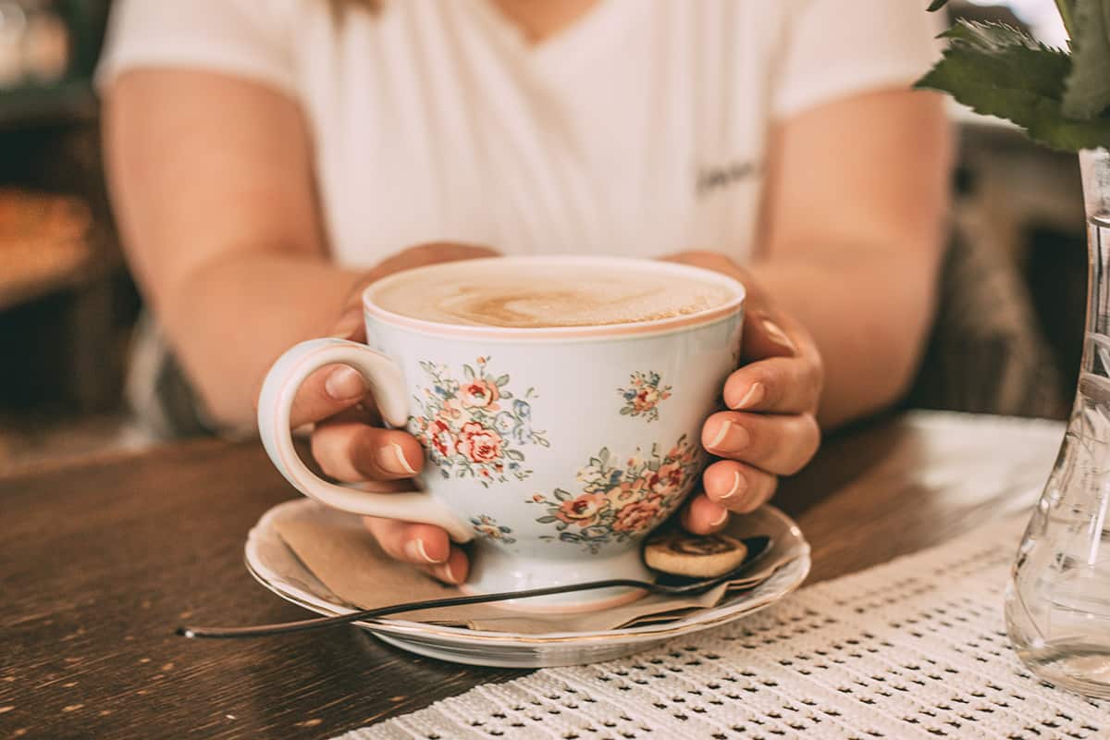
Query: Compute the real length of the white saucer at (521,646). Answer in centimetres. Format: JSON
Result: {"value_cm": 15.1}
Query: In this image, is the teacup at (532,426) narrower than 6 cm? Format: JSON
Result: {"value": false}
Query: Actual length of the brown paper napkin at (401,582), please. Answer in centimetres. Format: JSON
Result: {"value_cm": 14.4}
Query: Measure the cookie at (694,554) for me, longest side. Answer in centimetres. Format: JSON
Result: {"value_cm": 3.1}
